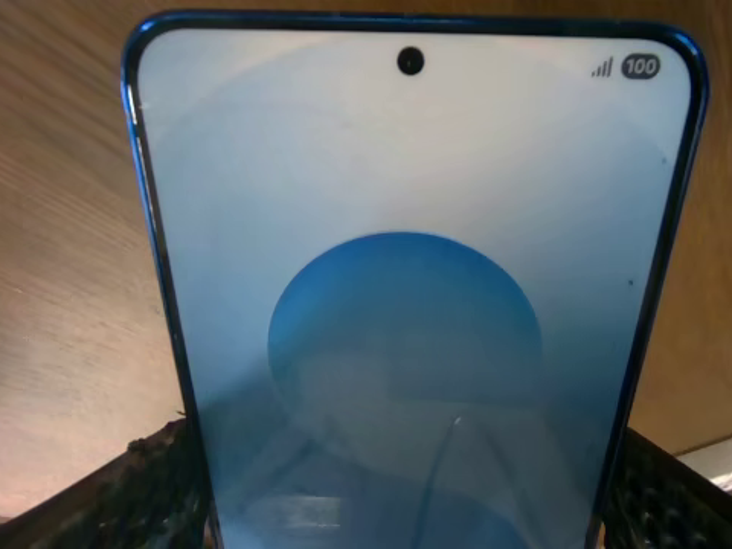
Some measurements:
**Question:** In this picture, how far from the camera is the surface at x=397, y=464? (in centimetres) Round it.
**Answer:** 9

**Question:** Estimate how far the surface at x=703, y=23 lies from the surface at x=444, y=354 in the physical scene. (in centimetres) Round it.
**Answer:** 13

**Question:** In this image, is the surface at x=536, y=81 over 10 centimeters away from the camera? True or false?
**Answer:** False.

**Question:** Distance between the surface at x=536, y=81 and the surface at x=261, y=113 please
(in centimetres) Round it.
**Answer:** 4

